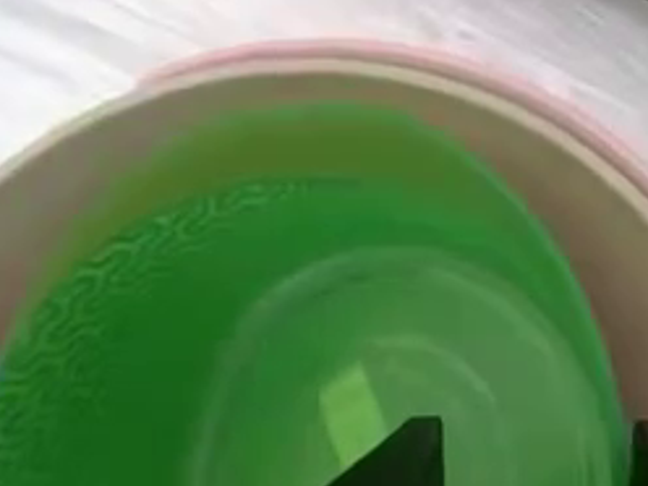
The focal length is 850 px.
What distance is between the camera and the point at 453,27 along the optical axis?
260 mm

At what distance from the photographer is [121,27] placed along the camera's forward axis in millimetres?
273

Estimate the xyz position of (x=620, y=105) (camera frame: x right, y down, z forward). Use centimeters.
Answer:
(8.9, -4.1, 24.7)

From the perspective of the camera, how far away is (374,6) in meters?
0.263

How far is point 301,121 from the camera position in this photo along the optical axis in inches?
6.04

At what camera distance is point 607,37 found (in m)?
0.253

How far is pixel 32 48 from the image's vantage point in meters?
0.279

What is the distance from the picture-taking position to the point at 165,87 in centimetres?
15.8

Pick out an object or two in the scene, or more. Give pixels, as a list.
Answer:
- bright green bowl (236, 385)

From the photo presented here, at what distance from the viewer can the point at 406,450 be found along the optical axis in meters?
0.091
